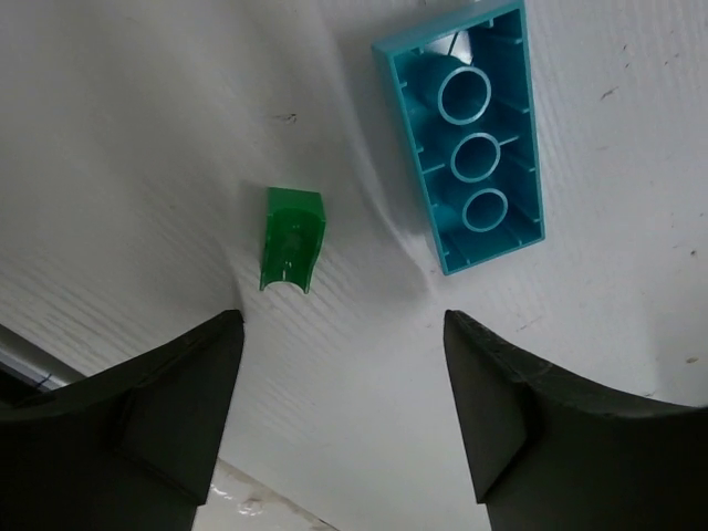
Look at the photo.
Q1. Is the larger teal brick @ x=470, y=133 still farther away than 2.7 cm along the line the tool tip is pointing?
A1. No.

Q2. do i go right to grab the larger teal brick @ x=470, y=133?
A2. Yes.

